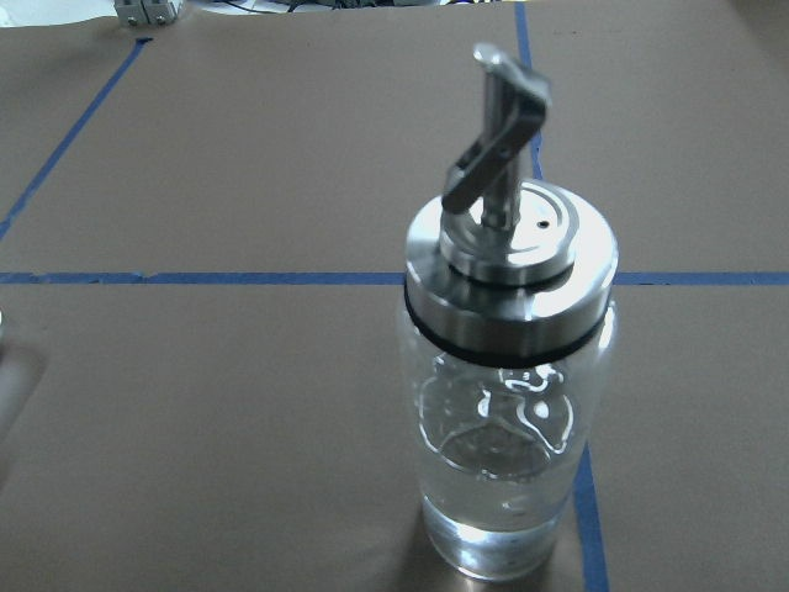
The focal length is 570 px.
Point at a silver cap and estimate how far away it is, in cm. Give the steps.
Pixel: (511, 258)
Edges: (445, 190), (617, 253)
Apparent size = sqrt((617 - 445)^2 + (253 - 190)^2) = 183 px
Actual size: about 4.4 cm
Depth = focal length * actual size / apparent size = 570 * 4.4 / 183 = 13.7 cm
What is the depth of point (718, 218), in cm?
37.2
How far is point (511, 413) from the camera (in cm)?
14.9
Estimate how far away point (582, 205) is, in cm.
14.2
